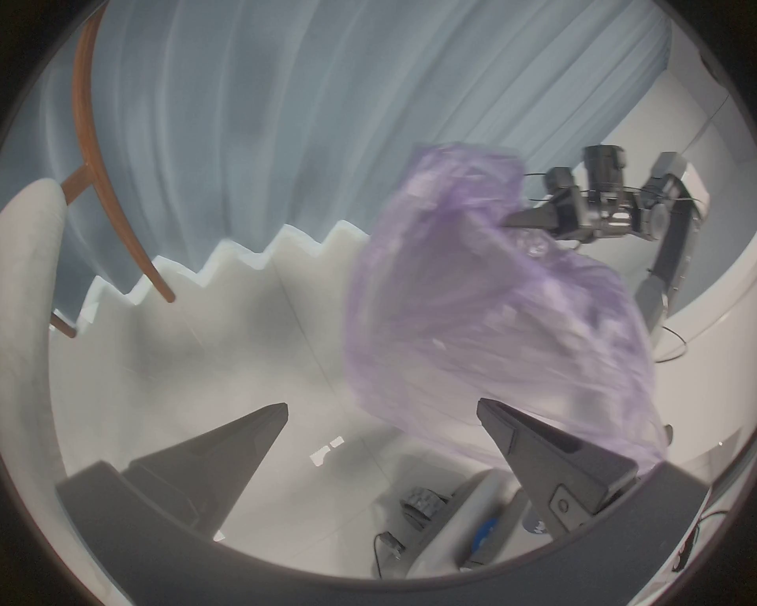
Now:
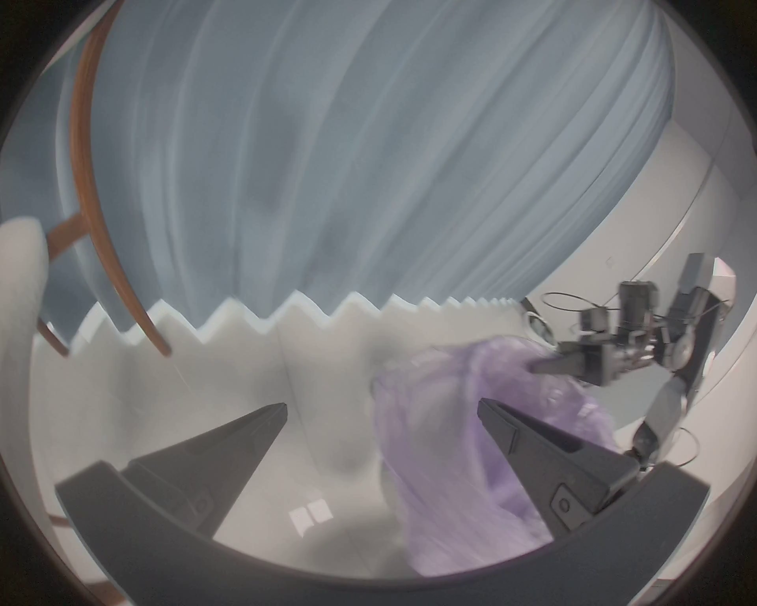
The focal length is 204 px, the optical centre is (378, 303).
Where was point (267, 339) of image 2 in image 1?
[264, 273]
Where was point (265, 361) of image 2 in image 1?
[266, 292]
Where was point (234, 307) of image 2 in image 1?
[228, 249]
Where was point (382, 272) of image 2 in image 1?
[367, 197]
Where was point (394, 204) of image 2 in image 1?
[370, 123]
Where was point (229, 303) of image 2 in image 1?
[223, 245]
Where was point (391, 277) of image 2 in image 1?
[376, 201]
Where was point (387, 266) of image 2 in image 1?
[371, 190]
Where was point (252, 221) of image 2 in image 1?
[237, 155]
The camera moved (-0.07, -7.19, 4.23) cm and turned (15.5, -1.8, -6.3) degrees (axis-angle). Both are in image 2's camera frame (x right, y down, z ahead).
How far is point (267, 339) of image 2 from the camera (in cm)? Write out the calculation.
Same point in image 1: (264, 273)
Lens distortion: too large to triangulate
Estimated depth ≈ 51.7 cm
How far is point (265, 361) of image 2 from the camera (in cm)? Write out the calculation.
Same point in image 1: (266, 292)
Lens distortion: too large to triangulate
Estimated depth ≈ 47.8 cm
